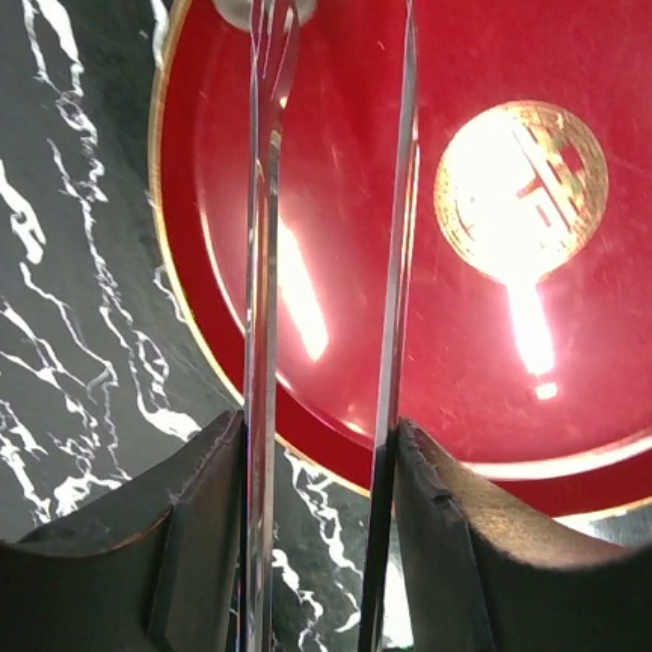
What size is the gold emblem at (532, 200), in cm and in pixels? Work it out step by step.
Actual span ~ 7.2 cm
Edges: (461, 128), (580, 248)
Span in pixels = sqrt((580 - 461)**2 + (248 - 128)**2) = 169 px
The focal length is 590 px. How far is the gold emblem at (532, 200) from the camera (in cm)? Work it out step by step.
Depth = focal length * actual span / span in pixels = 590 * 7.2 / 169 = 25.1 cm
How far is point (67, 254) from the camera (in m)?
0.281
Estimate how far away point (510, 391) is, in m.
0.279
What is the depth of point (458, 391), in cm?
28.2
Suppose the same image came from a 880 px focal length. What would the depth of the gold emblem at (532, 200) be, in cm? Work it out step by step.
Depth = focal length * actual span / span in pixels = 880 * 7.2 / 169 = 37.5 cm
